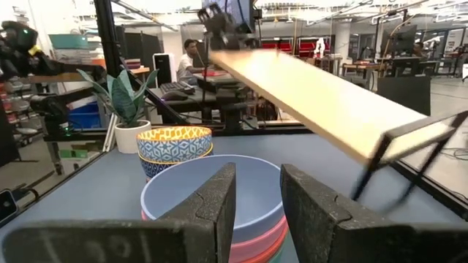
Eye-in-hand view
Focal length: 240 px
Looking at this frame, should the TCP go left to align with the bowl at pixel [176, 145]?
Yes.
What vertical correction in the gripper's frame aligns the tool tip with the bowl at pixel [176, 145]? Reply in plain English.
It's 7.8 cm down in the gripper's frame.
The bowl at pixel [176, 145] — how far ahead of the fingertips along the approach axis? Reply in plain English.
About 21.5 cm.
